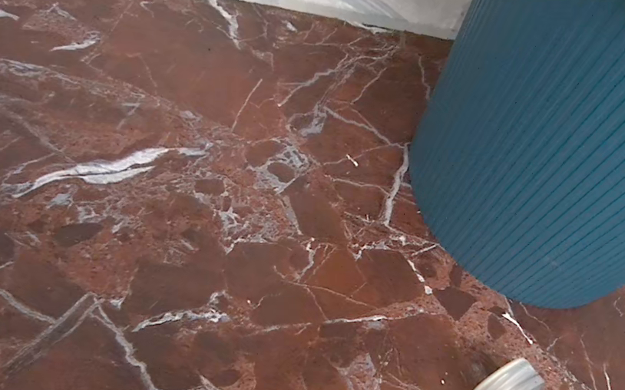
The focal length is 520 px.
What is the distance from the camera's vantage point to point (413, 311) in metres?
0.35

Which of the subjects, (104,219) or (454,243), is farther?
(454,243)

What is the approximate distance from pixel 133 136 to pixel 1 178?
86 millimetres

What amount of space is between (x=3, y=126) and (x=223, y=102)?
148 mm

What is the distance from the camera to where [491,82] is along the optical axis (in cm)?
29.9

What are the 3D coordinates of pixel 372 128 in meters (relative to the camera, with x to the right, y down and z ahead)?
(0.050, -0.048, 0.433)

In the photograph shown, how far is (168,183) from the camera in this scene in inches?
14.08

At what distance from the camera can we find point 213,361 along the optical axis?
296mm

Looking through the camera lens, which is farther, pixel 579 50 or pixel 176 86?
pixel 176 86

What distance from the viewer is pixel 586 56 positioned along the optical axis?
242mm

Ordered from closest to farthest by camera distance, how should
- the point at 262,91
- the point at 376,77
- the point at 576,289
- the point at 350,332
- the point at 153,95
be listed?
the point at 350,332 → the point at 576,289 → the point at 153,95 → the point at 262,91 → the point at 376,77

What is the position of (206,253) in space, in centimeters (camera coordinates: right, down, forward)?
(-6.8, 3.7, 33.4)

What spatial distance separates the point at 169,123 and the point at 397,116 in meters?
0.19

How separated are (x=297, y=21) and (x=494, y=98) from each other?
239 millimetres

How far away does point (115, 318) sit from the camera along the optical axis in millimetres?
297

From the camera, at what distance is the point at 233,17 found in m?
0.47

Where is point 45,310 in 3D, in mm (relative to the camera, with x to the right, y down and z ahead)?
(-151, 63, 291)

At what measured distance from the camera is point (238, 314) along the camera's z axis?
0.32 m

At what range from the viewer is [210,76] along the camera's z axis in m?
0.42

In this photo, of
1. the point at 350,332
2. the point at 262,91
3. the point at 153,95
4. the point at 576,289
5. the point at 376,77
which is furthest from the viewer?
the point at 376,77

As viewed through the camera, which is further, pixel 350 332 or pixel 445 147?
pixel 445 147

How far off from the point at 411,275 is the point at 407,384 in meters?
0.07

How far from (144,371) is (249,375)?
2.33 inches
